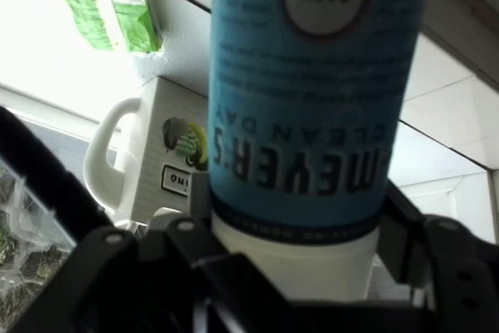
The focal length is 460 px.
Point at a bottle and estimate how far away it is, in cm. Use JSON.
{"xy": [309, 72], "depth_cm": 11.0}
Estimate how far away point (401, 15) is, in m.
0.11
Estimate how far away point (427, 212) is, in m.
0.74
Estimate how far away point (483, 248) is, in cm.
12.1
